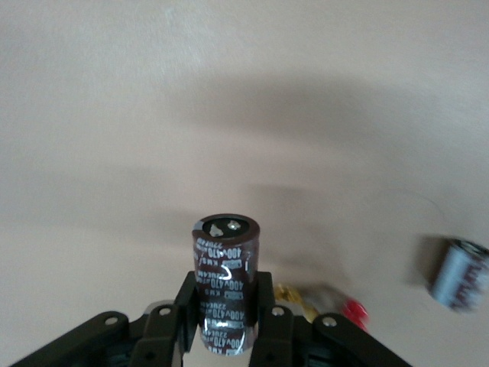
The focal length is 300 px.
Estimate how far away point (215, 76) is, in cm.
19.3
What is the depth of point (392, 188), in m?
0.216
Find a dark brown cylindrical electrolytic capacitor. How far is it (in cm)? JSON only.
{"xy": [226, 246], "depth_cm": 12.1}
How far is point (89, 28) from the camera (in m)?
0.185
